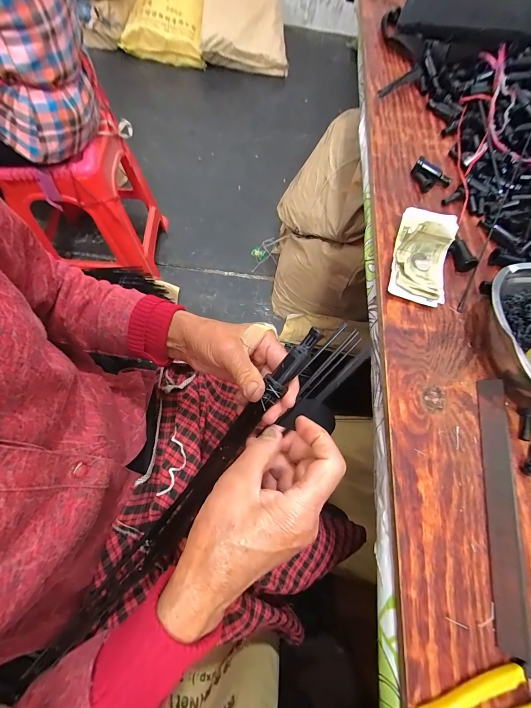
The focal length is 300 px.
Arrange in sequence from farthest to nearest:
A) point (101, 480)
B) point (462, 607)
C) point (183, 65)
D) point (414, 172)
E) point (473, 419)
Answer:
point (183, 65)
point (414, 172)
point (473, 419)
point (462, 607)
point (101, 480)

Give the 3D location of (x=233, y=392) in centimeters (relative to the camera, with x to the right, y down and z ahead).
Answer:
(-5.0, 6.1, 47.3)

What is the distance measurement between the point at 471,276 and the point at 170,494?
0.514 meters

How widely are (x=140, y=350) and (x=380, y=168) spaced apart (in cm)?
51.8

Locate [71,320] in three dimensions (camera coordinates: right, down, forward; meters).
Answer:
(-0.208, -0.035, 0.322)

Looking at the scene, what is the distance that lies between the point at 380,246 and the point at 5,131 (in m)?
0.874

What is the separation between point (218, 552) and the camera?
0.184 m

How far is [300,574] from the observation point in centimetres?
47.0

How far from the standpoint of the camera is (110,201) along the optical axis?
3.006 feet

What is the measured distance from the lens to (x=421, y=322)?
0.411 metres

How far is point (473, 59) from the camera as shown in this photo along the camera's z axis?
615 millimetres

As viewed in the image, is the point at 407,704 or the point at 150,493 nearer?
the point at 407,704

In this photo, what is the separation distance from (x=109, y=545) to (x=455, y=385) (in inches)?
18.06

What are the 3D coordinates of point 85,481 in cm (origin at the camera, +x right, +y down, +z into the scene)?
(-14.7, 10.5, 24.6)

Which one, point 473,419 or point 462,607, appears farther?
point 473,419

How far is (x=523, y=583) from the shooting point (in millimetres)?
296

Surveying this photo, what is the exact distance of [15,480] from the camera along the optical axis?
0.184 meters

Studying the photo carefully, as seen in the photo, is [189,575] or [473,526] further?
[473,526]

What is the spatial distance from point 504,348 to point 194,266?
1.232 meters

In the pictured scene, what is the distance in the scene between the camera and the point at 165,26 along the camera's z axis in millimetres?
1853

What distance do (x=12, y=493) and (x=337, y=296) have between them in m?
0.999

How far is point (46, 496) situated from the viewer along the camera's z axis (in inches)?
8.30

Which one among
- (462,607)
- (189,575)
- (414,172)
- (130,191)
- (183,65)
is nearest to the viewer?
(189,575)
